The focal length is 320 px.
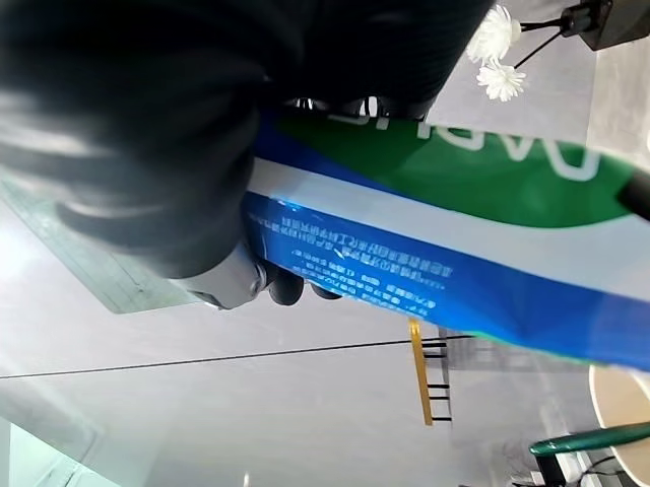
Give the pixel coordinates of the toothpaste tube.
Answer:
(436, 254)

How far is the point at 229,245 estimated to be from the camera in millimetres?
96

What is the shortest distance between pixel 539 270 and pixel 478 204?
0.070ft

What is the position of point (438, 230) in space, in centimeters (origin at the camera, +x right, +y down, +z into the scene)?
(3.5, -0.8, 8.5)

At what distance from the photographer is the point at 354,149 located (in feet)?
0.304

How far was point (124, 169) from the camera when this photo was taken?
62 mm

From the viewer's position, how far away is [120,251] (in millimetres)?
79

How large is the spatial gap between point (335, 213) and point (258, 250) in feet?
0.108

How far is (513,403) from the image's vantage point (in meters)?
0.734

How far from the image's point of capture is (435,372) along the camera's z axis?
699 millimetres

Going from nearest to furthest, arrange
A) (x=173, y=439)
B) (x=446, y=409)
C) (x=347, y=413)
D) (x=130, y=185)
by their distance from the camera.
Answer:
(x=130, y=185) → (x=446, y=409) → (x=347, y=413) → (x=173, y=439)

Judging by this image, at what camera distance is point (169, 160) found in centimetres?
6.4

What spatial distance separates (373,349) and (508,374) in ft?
0.932

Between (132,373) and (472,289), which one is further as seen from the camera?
(132,373)

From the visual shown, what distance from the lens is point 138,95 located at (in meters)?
0.054

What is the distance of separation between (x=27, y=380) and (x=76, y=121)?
1.363 metres

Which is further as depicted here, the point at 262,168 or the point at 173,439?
the point at 173,439

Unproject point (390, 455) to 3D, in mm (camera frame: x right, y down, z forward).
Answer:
(253, 596, 987)
